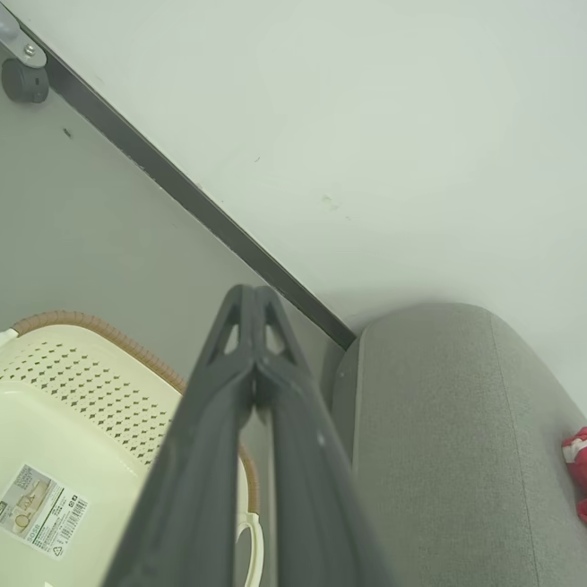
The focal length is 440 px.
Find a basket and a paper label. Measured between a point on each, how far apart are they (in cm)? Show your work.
Basket: at (4, 485), depth ≈ 44.2 cm
Paper label: at (40, 512), depth ≈ 45.9 cm
Gap across the image ≈ 4.7 cm
Depth gap = 45.9 - 44.2 = 1.7 cm
Straight-line distance = sqrt(gap across the image^2 + depth gap^2) = sqrt(4.7^2 + 1.7^2) = 5.0 cm
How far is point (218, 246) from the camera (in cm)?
82.3
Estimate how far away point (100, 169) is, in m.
0.69
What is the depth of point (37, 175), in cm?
60.7
